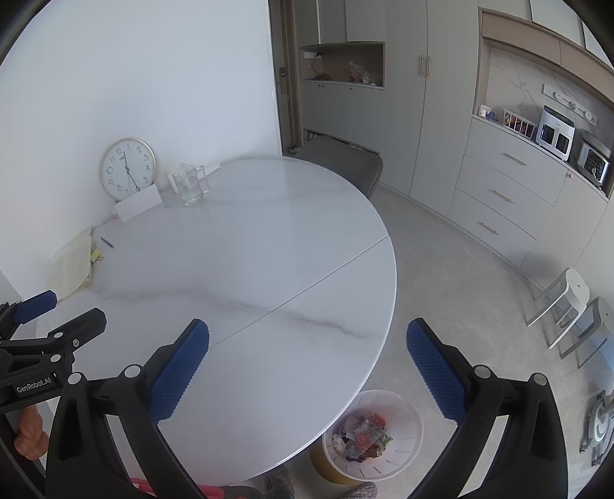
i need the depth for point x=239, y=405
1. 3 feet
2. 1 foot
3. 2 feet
2

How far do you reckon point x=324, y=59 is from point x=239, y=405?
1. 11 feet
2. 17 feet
1

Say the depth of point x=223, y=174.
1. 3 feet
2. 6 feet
1

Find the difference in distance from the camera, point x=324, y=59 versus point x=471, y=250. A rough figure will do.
2 feet

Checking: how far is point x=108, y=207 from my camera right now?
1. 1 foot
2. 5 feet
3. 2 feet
3

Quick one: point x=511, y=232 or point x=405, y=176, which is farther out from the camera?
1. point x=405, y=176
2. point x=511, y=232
1

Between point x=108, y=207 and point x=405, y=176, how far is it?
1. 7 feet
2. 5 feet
1

